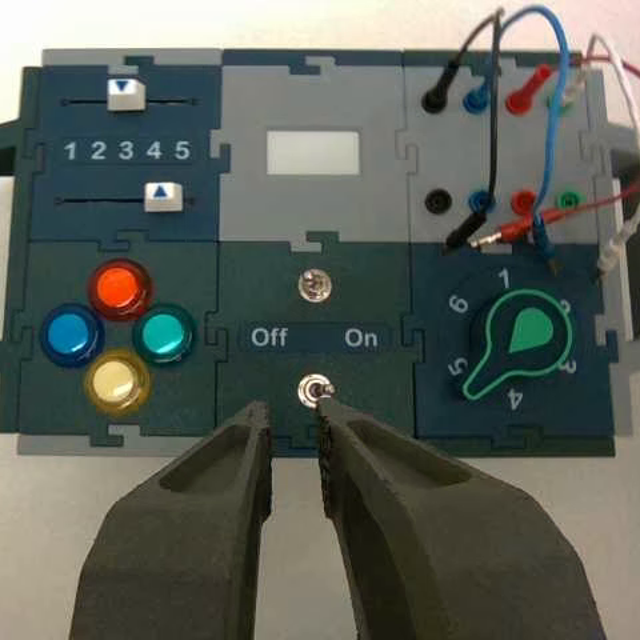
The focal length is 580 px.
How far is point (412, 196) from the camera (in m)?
0.30
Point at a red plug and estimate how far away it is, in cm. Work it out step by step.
Pixel: (520, 96)
Edge pixels: (510, 111), (550, 70)
Size in the image = √((550 - 510)² + (111 - 70)²) = 57 px
Physical size ≈ 2.8 cm
Distance = focal length × physical size / size in the image = 580 × 2.8 / 57 = 28.5 cm
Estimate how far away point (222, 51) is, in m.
0.31
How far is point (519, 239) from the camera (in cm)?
29.8
